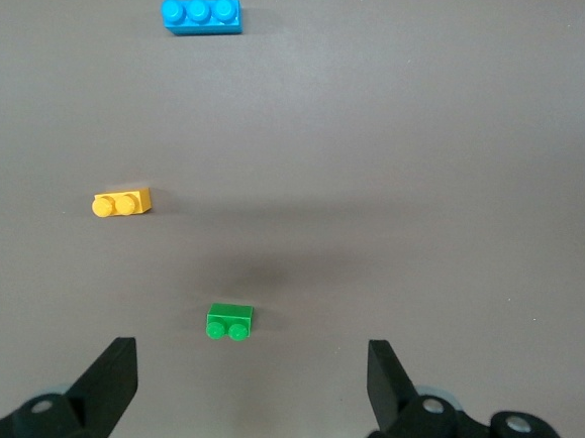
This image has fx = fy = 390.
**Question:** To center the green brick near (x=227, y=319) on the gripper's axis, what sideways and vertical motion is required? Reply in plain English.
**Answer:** To line the gripper up with the green brick near (x=227, y=319) in its own frame, it should move 6.4 cm left and 14.3 cm down.

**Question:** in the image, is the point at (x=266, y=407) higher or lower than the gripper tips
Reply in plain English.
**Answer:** The point at (x=266, y=407) is lower in the image.

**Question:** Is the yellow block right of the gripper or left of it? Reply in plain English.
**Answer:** The yellow block is positioned to the gripper's left.

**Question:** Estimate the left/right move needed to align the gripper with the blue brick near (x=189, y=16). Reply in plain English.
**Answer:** The horizontal offset in the image from the tool tip to the blue brick near (x=189, y=16) is 10.1 cm left.

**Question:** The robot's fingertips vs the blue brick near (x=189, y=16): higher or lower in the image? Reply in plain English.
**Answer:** In the image, the robot's fingertips appear lower than the blue brick near (x=189, y=16).

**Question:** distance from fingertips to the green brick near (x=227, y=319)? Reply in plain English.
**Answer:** Distance from the claw tips to the green brick near (x=227, y=319) is estimated at 41.6 cm.

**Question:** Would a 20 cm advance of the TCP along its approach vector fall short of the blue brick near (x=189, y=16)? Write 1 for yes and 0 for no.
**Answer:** 1

